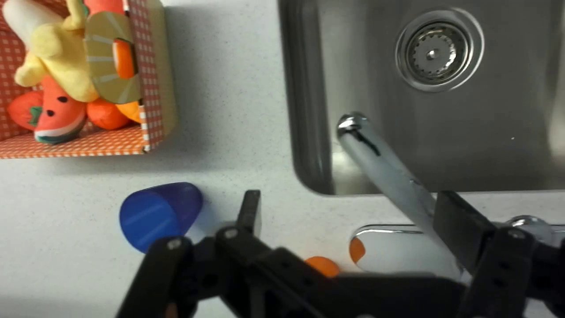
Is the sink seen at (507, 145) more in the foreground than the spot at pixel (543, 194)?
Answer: no
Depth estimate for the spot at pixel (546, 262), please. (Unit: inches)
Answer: around 4.3 in
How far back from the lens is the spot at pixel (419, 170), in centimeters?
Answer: around 49.0 cm
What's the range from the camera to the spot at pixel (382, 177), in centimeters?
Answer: around 23.0 cm
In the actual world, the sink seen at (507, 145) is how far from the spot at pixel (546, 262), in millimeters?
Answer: around 417 mm
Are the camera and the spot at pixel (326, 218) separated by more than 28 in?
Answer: no
